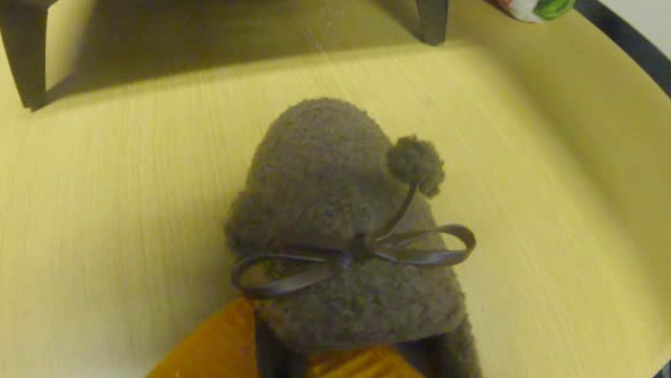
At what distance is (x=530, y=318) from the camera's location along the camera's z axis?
0.19 metres

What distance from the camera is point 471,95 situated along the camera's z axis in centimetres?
27.6

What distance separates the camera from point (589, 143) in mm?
275

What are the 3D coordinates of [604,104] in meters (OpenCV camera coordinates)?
(0.281, -0.088, 0.312)

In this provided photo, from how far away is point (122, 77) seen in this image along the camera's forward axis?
0.760 feet

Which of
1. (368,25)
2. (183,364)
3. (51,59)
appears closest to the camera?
(183,364)

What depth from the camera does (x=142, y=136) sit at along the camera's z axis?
0.687ft

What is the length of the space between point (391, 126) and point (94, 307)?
21.4 centimetres

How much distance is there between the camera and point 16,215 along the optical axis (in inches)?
6.54

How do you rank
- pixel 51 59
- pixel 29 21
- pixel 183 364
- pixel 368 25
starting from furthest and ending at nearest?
pixel 368 25, pixel 51 59, pixel 29 21, pixel 183 364

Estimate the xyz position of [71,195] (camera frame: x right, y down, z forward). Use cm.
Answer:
(-15.0, 0.9, 18.1)

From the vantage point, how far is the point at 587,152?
26.8 cm

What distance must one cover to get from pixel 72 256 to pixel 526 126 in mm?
320

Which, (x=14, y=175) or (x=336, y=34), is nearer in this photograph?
(x=14, y=175)

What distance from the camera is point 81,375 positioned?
13.4 centimetres

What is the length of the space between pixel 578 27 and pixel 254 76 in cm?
45.1

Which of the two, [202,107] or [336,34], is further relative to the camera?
[336,34]

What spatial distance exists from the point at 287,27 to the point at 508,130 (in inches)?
7.88

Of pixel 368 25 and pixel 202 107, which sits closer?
pixel 202 107

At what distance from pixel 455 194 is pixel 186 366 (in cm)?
18.2

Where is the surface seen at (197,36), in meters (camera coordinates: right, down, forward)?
(-0.108, -0.138, 0.265)

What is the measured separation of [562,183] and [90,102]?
343 millimetres

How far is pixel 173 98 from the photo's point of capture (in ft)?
0.75
